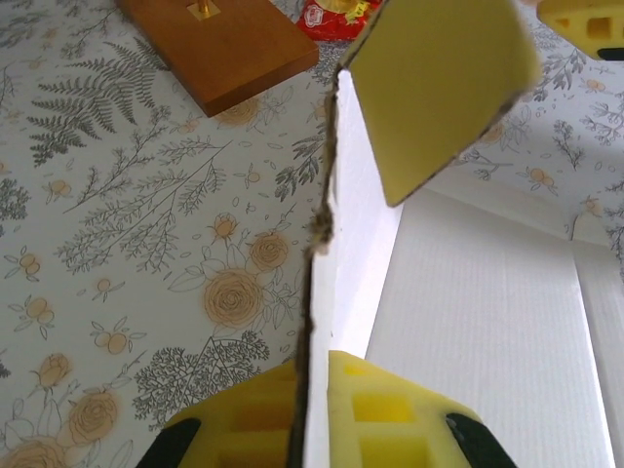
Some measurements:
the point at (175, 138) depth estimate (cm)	31
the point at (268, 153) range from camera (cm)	31
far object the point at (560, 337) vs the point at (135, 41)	point at (135, 41)
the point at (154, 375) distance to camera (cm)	24
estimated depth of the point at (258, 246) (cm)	28
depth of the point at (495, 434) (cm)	22
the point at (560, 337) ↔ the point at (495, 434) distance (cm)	8
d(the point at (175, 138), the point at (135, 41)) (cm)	13
